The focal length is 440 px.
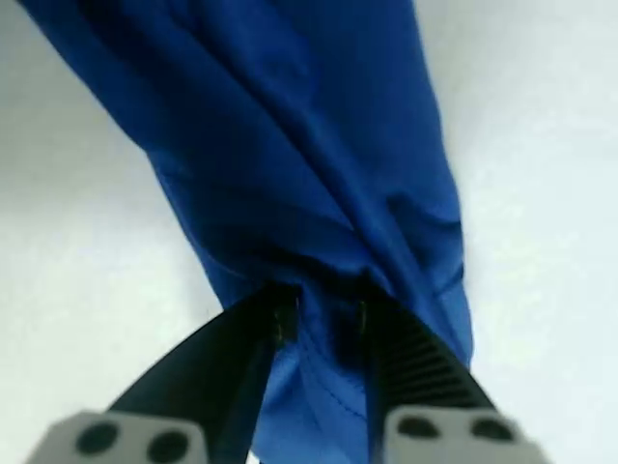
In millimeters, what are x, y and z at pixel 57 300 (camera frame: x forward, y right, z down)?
(154, -86, 26)

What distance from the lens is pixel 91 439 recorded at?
2.75 inches

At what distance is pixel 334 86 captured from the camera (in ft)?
0.385

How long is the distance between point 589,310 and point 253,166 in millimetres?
133

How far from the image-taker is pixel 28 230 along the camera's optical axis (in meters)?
0.143

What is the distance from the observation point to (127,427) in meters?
0.072

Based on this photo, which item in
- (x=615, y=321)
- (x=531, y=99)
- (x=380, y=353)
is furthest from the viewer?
(x=615, y=321)

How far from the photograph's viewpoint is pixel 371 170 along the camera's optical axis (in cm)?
12.6

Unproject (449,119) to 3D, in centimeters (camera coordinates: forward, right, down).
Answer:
(13.1, 4.3, -3.2)

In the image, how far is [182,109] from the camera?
11.8 centimetres

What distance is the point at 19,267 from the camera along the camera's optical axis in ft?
0.487

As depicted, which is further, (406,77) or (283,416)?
(283,416)

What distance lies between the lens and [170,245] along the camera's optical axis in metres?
0.146

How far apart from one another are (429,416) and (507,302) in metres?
0.097

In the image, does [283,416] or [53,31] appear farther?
[283,416]

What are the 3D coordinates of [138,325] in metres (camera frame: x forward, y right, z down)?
(0.159, -0.060, 0.036)

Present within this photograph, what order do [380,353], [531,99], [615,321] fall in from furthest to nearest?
[615,321], [531,99], [380,353]

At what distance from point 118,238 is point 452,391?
0.364 feet

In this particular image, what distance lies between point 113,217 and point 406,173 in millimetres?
93

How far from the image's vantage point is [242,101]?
0.116m

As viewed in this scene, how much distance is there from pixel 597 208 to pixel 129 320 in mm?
164
